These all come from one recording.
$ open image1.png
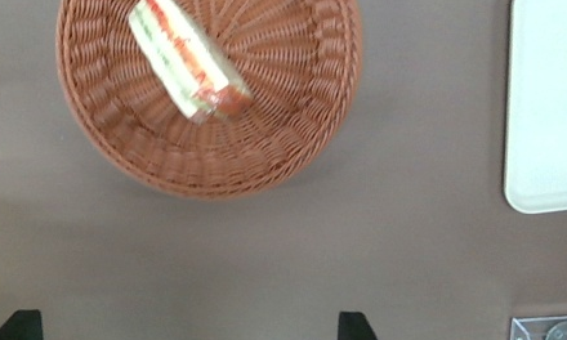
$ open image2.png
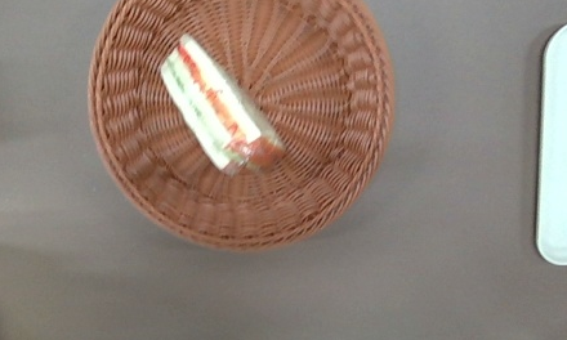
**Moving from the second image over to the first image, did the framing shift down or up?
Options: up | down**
down

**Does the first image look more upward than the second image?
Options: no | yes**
no

